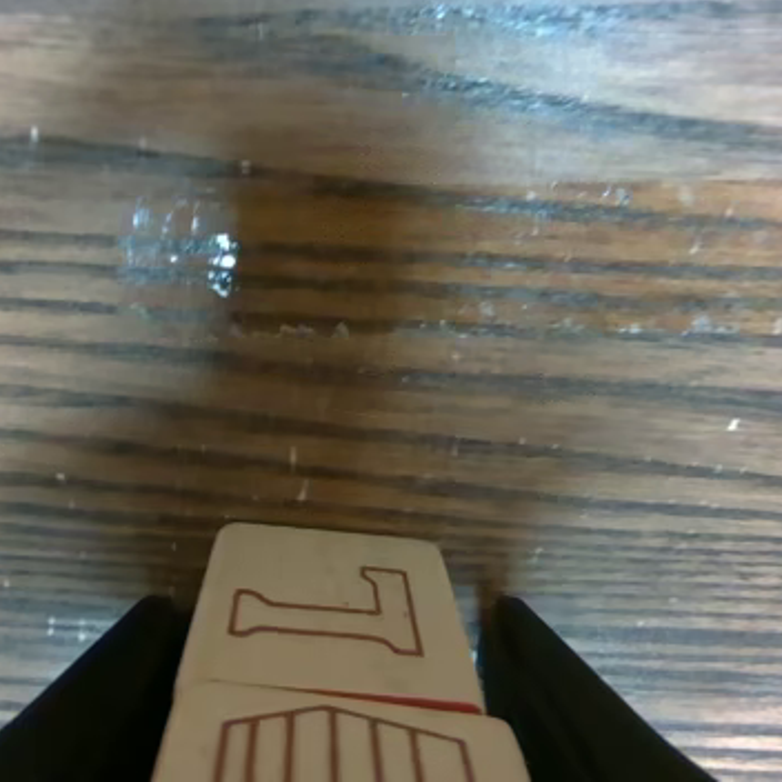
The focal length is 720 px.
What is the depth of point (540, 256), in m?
0.08
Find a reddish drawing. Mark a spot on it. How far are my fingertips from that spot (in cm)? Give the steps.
Where the fingertips would meet: at (308, 639), depth ~ 9.5 cm
Reddish drawing: at (316, 725), depth ~ 6.3 cm
Forward = object depth - fingertip depth = 6.3 - 9.5 = -3.2 cm
Right of the fingertips ~ 0.1 cm
Down from the fingertips ~ -0.4 cm
Total distance = sqrt(forward**2 + right**2 + down**2) = sqrt((-3.2)**2 + 0.1**2 + (-0.4)**2) = 3.2 cm
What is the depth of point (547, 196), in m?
0.08
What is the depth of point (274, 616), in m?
0.08
